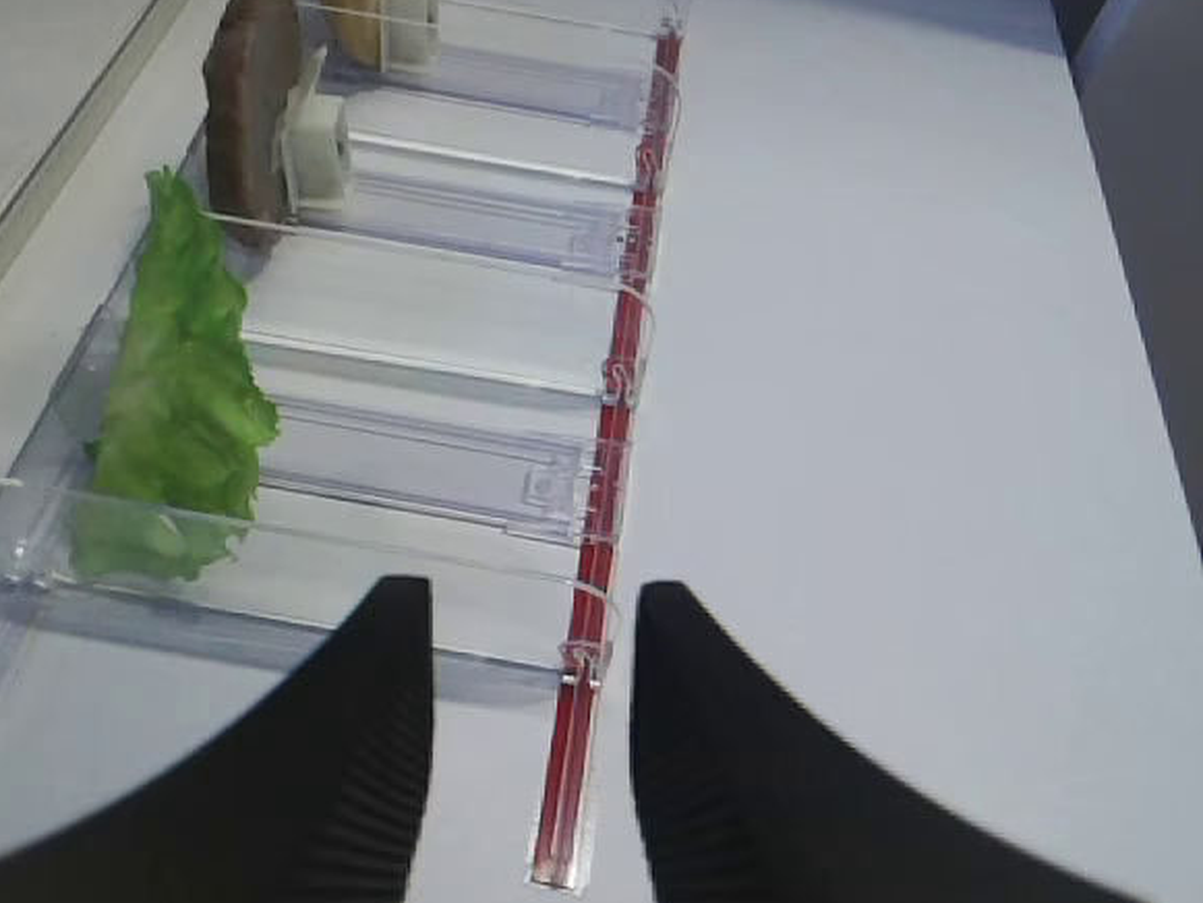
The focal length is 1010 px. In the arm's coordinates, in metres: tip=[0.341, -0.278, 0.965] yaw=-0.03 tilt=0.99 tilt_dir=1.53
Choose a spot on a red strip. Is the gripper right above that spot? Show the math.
Red strip: at (603, 558)
Where the gripper would land: (528, 899)
Offset right in the picture ~ 0.023 m
Offset up in the picture ~ 0.100 m
Picture right, in the arm's axes = (cos(yaw), sin(yaw)) = (cos(-0.03), sin(-0.03)) = (1.000, -0.030)
Picture up, in the arm's axes = (-sin(yaw), cos(yaw)) = (0.030, 1.000)
Move = offset right * picture right + offset up * picture up = 0.023 * (1.000, -0.030) + 0.100 * (0.030, 1.000) = (0.026, 0.099) m
Goal = tip + move = (0.341, -0.278) + (0.026, 0.099) = (0.367, -0.179) m
Distance to move = sqrt(0.026**2 + 0.099**2) = 0.102 m
Lined up (within 0.02 m)? 0.102 >= 0.02, so no
